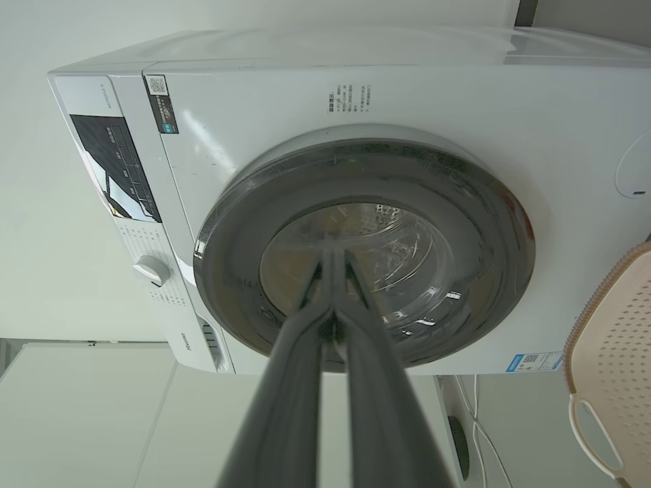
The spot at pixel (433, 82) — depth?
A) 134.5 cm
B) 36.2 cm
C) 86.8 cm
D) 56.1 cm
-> B
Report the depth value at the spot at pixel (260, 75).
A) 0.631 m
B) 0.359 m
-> B
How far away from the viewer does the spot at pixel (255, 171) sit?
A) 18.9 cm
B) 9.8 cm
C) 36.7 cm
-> C
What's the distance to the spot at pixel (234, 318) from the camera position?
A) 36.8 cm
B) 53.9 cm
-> B
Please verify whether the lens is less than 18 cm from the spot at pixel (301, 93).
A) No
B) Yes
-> A
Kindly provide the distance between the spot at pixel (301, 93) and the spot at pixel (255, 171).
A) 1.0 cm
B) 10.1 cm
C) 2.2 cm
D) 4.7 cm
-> B
